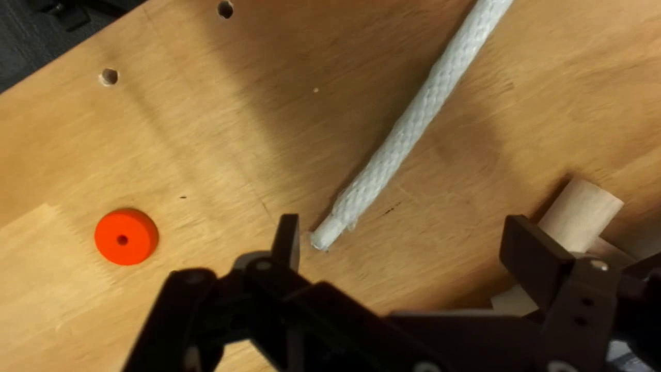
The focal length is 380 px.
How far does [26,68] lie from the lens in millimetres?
949

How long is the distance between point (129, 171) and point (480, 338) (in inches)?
9.02

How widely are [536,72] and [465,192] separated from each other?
0.082 meters

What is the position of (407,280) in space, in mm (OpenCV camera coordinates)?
(51, 63, 258)

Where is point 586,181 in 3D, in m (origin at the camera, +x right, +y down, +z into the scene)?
(0.152, -0.004, 0.227)

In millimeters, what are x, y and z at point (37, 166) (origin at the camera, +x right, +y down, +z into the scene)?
(-188, -14, 242)

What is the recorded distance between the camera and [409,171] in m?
0.239

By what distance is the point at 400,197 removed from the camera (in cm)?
24.3

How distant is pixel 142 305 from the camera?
266 mm

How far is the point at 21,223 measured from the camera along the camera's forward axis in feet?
0.827

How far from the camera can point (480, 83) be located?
8.86 inches

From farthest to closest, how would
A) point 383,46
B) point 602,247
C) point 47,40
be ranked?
point 47,40
point 602,247
point 383,46

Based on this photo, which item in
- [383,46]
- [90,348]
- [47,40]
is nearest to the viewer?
[383,46]

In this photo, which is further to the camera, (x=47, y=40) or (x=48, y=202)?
(x=47, y=40)

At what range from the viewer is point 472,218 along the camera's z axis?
0.808 feet

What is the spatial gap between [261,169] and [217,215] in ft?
0.142

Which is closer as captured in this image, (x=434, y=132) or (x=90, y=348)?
(x=434, y=132)

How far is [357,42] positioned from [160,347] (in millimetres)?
190

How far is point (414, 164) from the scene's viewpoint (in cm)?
23.8

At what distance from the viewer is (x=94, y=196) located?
9.69 inches

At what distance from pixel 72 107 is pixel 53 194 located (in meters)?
0.059

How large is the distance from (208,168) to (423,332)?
18.8cm
